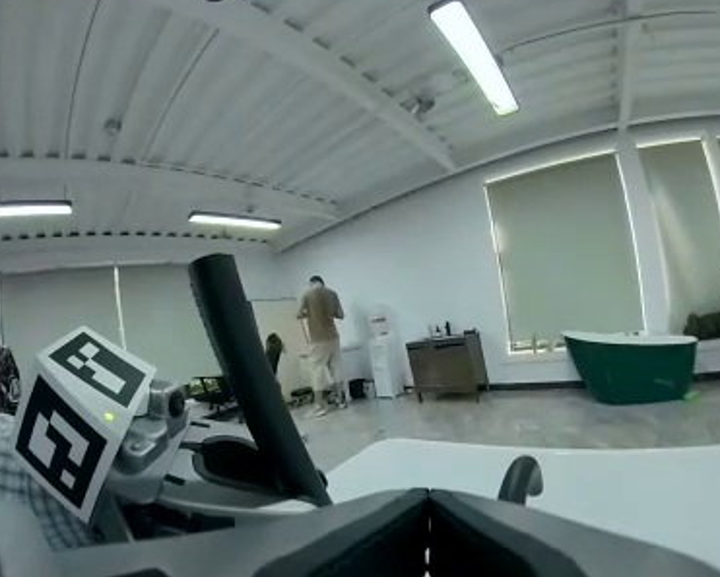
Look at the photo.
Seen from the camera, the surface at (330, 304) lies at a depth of 4.1 m.
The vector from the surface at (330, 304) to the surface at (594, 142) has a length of 3.9 m.
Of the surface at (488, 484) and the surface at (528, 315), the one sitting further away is the surface at (528, 315).
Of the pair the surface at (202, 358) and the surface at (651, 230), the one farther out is the surface at (202, 358).
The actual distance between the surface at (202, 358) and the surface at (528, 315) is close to 5.1 m.
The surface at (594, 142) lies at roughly 2.6 m from the camera.
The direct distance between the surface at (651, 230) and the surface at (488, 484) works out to 3.3 m.
